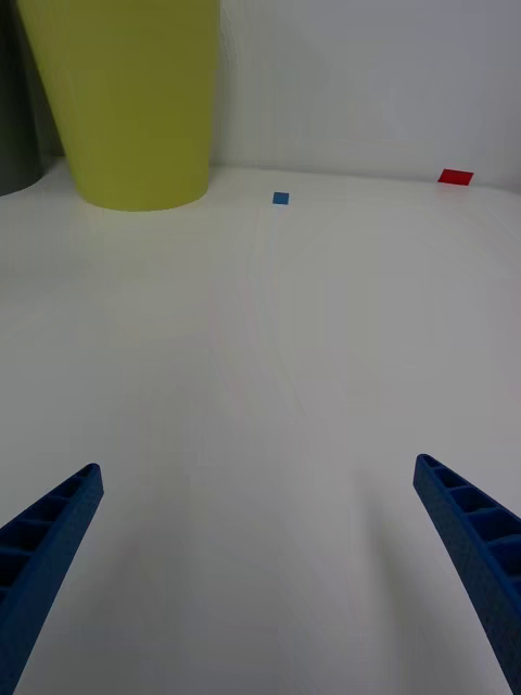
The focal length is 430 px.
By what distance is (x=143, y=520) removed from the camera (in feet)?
0.66

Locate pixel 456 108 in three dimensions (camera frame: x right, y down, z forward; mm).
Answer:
(253, -307, 533)

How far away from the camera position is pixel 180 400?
261 millimetres

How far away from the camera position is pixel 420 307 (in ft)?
1.15

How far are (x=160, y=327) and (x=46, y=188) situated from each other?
0.33 meters

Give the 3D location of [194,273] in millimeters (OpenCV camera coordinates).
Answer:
(-54, -68, 376)

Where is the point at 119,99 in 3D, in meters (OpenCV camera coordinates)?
(-0.125, -0.232, 0.389)

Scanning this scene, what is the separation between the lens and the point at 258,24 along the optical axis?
1.613 ft

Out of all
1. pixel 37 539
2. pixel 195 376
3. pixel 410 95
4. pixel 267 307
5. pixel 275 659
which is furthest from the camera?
pixel 410 95

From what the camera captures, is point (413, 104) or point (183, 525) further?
point (413, 104)

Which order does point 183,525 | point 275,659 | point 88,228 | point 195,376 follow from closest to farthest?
point 275,659 < point 183,525 < point 195,376 < point 88,228

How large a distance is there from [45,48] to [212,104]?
0.16 metres

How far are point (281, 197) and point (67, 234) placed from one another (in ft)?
0.82

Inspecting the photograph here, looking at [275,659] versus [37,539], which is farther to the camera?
[275,659]

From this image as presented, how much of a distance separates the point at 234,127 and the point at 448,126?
279 millimetres

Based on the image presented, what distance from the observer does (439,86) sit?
0.52 metres

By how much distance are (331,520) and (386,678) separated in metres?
0.06

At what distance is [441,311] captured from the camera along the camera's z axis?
0.35 meters

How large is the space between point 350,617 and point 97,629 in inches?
3.99

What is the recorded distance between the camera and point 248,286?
361 millimetres

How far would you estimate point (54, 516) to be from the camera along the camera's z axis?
12.2cm

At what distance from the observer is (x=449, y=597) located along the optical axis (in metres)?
0.18

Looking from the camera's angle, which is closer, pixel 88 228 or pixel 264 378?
pixel 264 378
